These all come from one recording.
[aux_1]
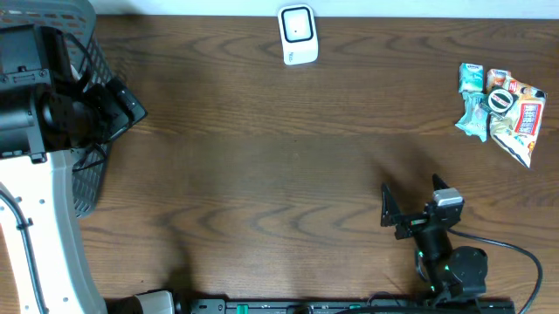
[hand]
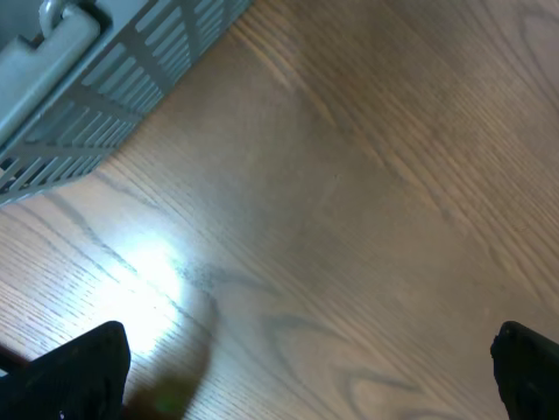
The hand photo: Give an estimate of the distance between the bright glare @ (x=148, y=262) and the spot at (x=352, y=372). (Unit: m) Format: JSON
{"answer_m": 0.263}
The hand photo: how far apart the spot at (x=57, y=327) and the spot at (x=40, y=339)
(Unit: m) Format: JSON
{"answer_m": 0.021}
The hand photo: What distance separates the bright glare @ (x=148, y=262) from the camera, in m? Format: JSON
{"answer_m": 0.400}
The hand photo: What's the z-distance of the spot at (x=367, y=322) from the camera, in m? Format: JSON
{"answer_m": 0.436}
